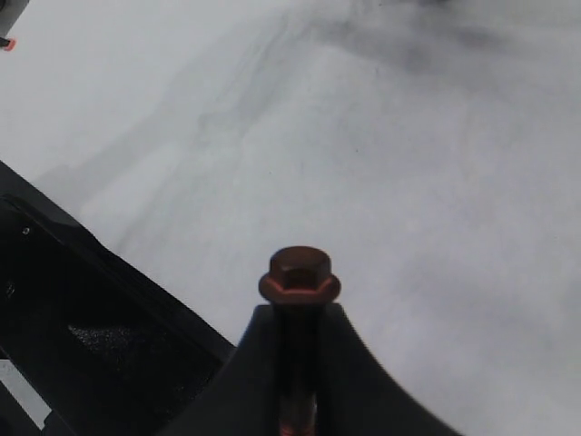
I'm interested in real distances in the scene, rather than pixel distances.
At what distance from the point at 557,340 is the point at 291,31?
34.8 cm

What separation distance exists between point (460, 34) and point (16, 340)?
495mm

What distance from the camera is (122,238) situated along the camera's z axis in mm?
442

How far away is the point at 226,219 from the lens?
406 mm

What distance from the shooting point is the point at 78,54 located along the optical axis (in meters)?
0.554

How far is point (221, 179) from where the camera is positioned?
1.381 feet

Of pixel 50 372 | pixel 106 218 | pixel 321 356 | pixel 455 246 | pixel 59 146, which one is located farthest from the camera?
pixel 59 146

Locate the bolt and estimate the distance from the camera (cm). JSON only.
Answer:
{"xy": [300, 275], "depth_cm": 9.7}

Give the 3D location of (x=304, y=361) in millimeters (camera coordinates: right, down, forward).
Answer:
(2, 37, 102)

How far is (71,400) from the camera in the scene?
1.277 feet

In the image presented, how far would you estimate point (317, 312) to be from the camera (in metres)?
0.100

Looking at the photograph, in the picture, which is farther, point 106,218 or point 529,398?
point 106,218

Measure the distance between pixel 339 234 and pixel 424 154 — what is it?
94mm

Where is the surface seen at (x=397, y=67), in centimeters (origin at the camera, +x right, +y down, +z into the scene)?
(8.9, -11.5, 39.1)

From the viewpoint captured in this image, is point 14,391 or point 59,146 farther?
point 59,146

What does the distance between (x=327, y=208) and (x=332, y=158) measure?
0.045 m

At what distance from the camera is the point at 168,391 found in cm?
36.7

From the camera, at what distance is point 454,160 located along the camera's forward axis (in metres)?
0.348
